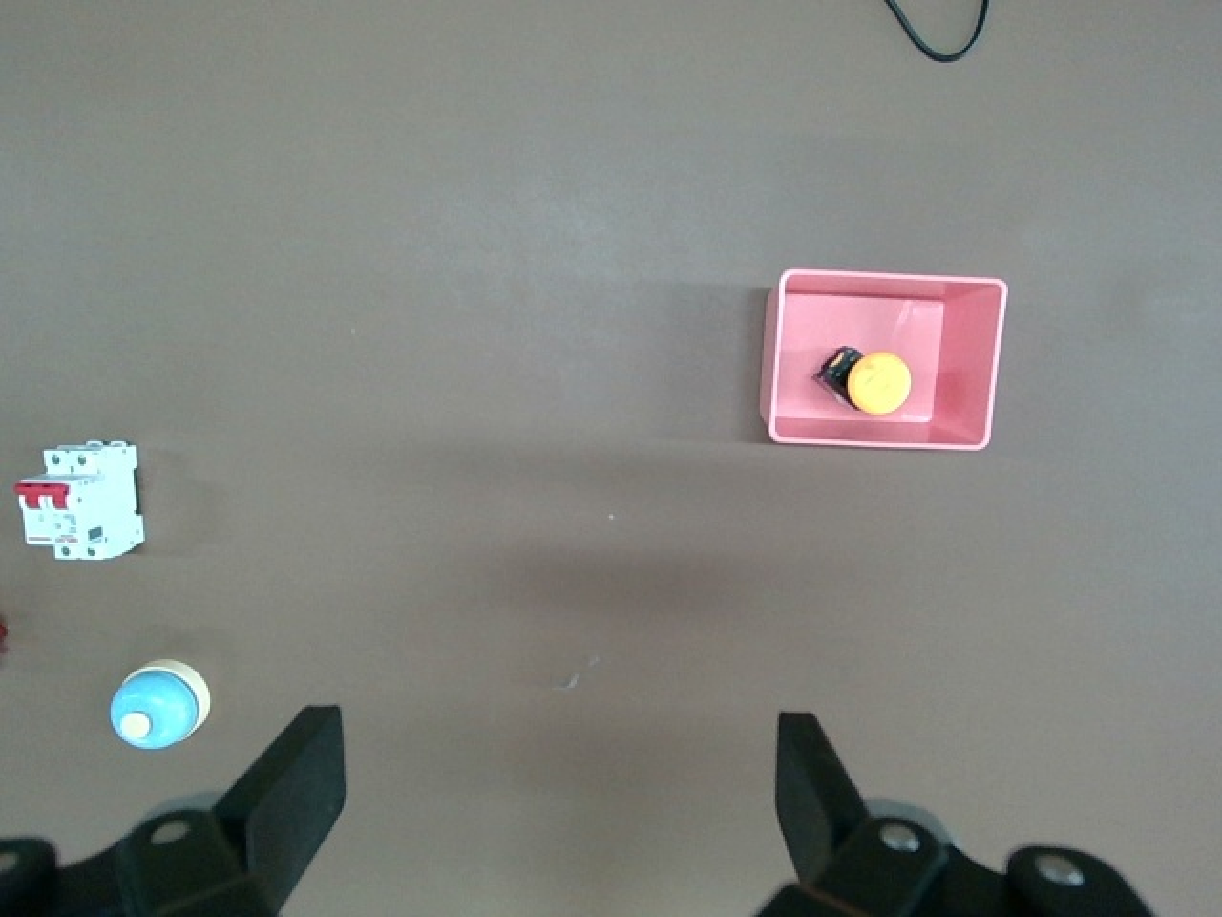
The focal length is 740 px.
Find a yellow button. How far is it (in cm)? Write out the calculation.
Location: (881, 381)
Edges: (848, 383), (909, 383)
Size in pixels = 909 - 848 = 61 px
Real size ≈ 3.8 cm
Depth = focal length × real size / size in pixels = 740 × 3.8 / 61 = 46.1 cm
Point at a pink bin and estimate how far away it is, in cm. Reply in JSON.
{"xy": [940, 323], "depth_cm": 53.1}
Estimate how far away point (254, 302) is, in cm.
52.2
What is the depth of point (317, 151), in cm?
50.6
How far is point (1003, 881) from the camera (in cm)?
10.1
